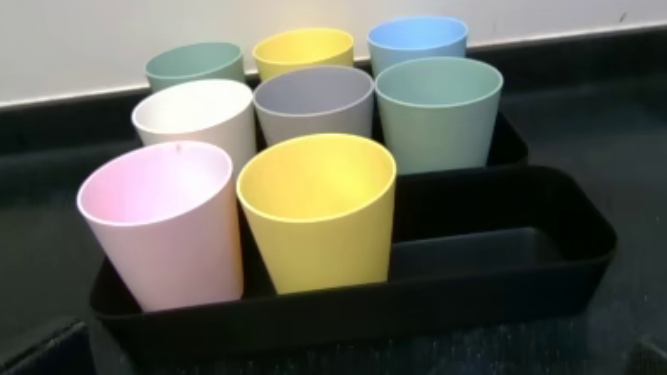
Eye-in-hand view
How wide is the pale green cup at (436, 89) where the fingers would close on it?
69mm
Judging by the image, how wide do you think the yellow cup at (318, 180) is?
67mm
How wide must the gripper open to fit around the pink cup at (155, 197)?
65mm
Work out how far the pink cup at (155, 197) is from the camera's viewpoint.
302mm
